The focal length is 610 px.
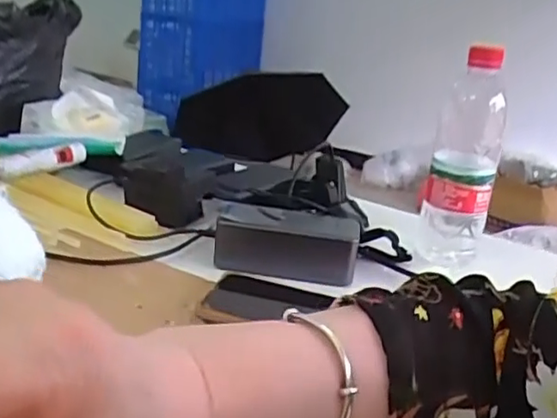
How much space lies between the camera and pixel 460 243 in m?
0.626

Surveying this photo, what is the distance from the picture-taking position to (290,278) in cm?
57.2

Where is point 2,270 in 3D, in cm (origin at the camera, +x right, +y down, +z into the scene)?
(-22.0, 4.9, 48.9)

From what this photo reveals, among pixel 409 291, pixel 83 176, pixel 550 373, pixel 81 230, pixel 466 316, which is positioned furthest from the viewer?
pixel 83 176

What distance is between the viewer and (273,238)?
557mm

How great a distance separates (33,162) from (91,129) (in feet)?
0.852

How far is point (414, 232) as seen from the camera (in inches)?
26.02

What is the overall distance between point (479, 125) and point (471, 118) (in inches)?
0.63

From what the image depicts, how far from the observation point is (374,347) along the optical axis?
25.9 centimetres

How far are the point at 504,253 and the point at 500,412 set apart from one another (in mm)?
408

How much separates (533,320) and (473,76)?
14.40 inches

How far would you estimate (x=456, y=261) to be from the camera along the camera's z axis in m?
0.631

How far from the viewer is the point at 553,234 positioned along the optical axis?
2375mm

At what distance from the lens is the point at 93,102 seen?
3.031 feet

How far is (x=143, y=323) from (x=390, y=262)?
0.258 m

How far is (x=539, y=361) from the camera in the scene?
0.260 m

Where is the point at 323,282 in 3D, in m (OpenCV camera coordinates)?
(0.042, 0.068, 0.568)

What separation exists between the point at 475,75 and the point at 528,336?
373mm

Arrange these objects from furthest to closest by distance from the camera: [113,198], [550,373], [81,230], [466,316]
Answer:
1. [113,198]
2. [81,230]
3. [466,316]
4. [550,373]

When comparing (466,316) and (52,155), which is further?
(52,155)

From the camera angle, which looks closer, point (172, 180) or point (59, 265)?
point (59, 265)

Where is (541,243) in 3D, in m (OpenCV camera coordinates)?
(0.996, 0.132, 2.331)

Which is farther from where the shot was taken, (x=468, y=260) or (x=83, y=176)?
(x=83, y=176)
